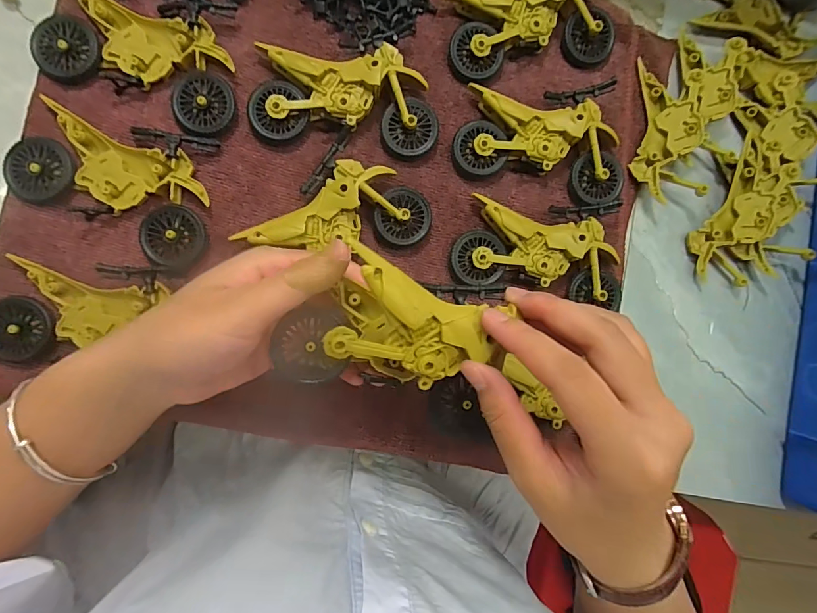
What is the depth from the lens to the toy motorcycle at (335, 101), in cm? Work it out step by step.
Opposite edges: (249, 106), (437, 123)
Physical size across the line of sight ≈ 12.0 cm
Size in pixels = √((437 − 249)² + (123 − 106)²) = 189 px
Focal length ≈ 420 px
Distance = focal length × physical size / size in pixels = 420 × 12.0 / 189 = 26.7 cm
